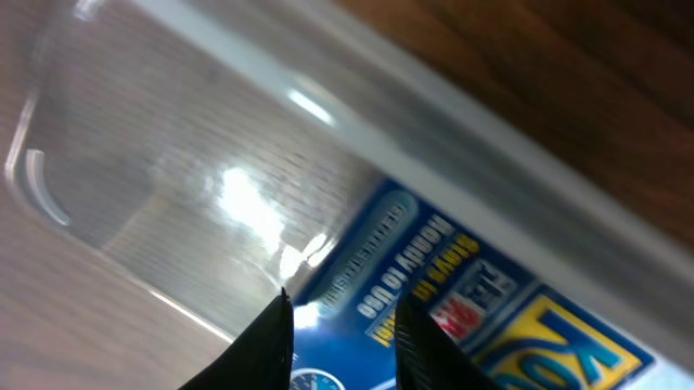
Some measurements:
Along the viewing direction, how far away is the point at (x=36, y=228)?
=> Approximately 14.5 centimetres
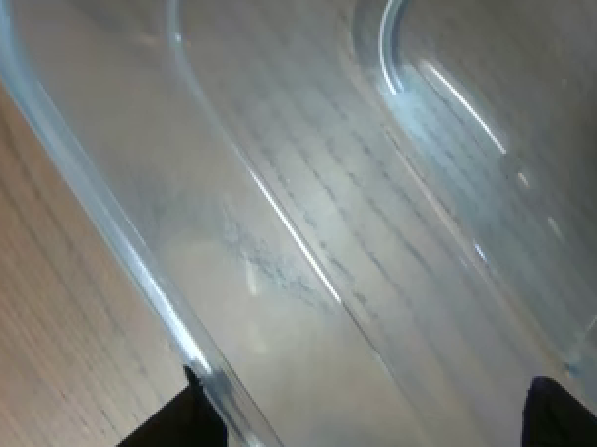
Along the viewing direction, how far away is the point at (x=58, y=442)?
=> Approximately 26.9 centimetres
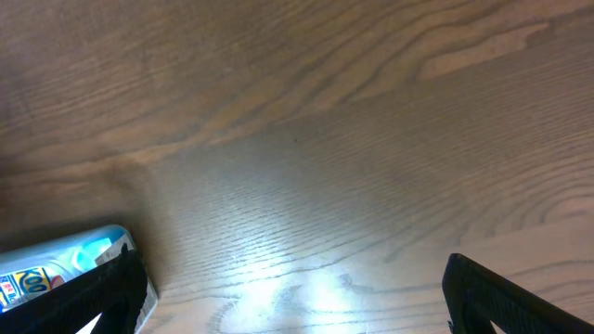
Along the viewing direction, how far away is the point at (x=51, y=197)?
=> Approximately 33.5 centimetres
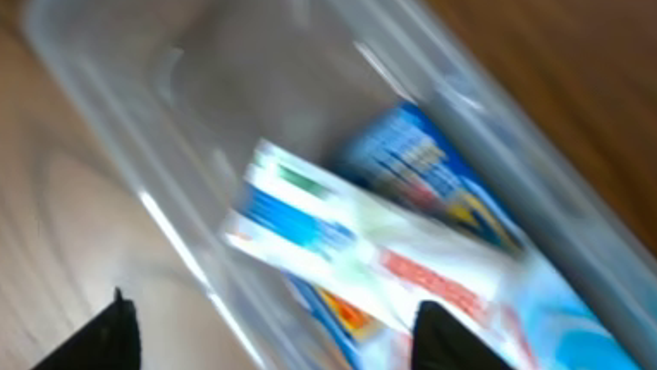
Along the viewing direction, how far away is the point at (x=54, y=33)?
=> Approximately 24.0 centimetres
